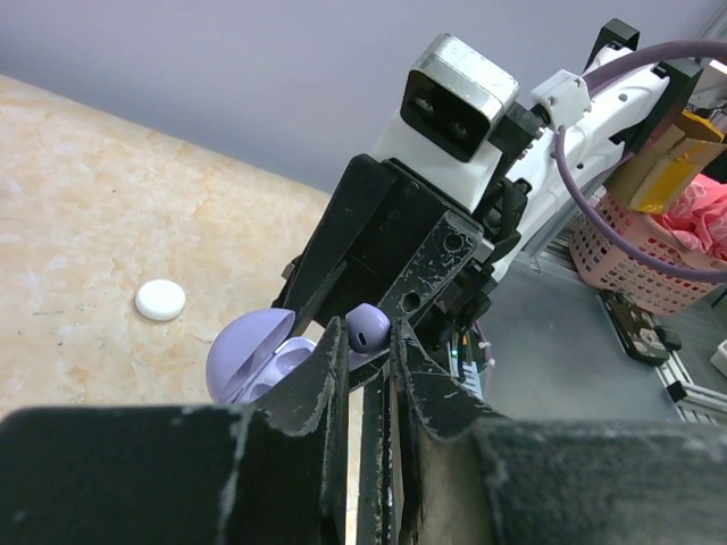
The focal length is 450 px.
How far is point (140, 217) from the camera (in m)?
0.557
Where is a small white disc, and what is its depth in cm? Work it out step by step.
Pixel: (160, 300)
Edges: (160, 279), (160, 320)
Apparent size = 320 - 279 = 41 px
Real size: about 4.6 cm
Depth = focal length * real size / apparent size = 450 * 4.6 / 41 = 50.5 cm
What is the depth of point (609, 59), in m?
0.389
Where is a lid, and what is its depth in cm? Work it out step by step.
Pixel: (251, 337)
Edges: (208, 388), (275, 309)
Apparent size = sqrt((275 - 208)^2 + (388 - 309)^2) = 104 px
Real size: about 3.7 cm
Depth = focal length * real size / apparent size = 450 * 3.7 / 104 = 16.0 cm
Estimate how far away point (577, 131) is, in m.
0.370
